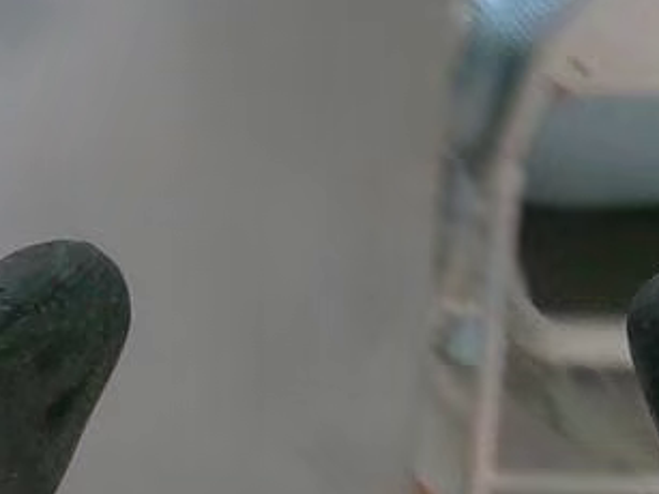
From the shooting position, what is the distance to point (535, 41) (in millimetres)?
595

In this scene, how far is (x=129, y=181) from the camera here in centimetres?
35.9

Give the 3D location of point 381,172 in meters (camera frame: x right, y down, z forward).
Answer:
(0.027, -0.039, 0.460)

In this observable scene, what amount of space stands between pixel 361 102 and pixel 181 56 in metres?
0.109

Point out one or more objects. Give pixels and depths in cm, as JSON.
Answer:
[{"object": "fridge door", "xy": [76, 175], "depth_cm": 34.1}]

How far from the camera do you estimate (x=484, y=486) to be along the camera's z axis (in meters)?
0.788

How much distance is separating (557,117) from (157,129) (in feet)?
1.335

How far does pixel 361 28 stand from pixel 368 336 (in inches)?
7.73

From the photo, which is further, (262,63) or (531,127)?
(531,127)

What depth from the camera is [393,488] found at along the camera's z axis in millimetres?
640

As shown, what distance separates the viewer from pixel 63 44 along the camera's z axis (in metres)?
0.311

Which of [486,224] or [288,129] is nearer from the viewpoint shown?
[288,129]

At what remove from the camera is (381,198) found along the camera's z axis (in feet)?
1.544

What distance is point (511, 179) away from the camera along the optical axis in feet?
2.311

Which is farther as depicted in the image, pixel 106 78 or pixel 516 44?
pixel 516 44

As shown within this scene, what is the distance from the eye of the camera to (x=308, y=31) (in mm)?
383

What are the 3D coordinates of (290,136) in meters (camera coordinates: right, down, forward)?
(-0.018, -0.051, 0.407)

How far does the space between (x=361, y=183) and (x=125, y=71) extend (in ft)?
0.518
